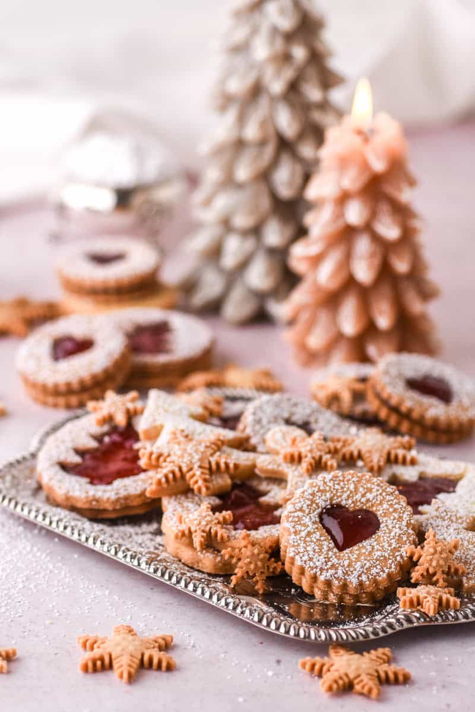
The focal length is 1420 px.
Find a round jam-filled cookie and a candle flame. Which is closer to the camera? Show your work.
Round jam-filled cookie: pixel (346, 537), depth: about 53.2 cm
Candle flame: pixel (363, 105), depth: about 68.8 cm
Comparison: 53.2 < 68.8
Answer: round jam-filled cookie
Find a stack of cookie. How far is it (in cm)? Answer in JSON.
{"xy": [111, 276], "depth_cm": 74.8}
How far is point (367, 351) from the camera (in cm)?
71.0
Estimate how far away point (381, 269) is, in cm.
70.2
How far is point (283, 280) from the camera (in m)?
0.777
